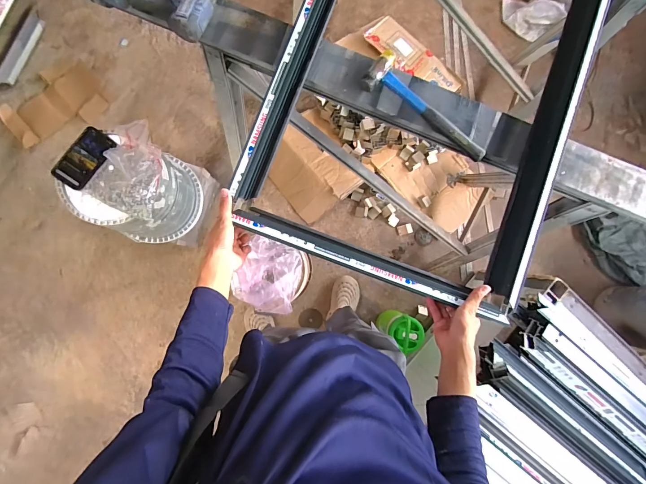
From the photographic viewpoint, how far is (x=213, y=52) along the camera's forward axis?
0.731 metres

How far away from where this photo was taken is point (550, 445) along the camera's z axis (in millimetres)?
877

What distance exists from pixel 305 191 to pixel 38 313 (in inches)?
49.15

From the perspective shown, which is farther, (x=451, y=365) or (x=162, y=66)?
(x=162, y=66)

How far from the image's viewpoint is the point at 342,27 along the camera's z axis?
58.21 inches

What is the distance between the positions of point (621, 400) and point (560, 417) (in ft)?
0.775

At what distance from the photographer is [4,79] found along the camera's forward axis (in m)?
1.418

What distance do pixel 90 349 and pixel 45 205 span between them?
65.1 cm

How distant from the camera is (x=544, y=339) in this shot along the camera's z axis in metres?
0.905

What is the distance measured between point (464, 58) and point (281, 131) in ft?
4.101

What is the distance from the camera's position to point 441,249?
4.805ft

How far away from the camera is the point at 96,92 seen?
1414 mm

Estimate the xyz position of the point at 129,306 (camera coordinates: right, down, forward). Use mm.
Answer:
(-822, 274, 1393)

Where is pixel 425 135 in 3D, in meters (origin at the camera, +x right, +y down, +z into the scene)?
(0.224, -0.233, 0.712)

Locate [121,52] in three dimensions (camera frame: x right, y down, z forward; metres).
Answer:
(-0.892, -0.840, 1.450)

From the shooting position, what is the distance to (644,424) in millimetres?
889

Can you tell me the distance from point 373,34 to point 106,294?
5.012 feet

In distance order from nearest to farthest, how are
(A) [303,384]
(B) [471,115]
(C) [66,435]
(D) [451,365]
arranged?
(A) [303,384] < (D) [451,365] < (B) [471,115] < (C) [66,435]

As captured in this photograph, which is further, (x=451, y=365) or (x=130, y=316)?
(x=130, y=316)

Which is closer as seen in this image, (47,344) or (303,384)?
(303,384)

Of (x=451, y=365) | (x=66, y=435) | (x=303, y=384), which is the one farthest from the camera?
(x=66, y=435)

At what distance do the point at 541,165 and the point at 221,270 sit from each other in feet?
2.147

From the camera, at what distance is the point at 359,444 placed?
0.961 feet
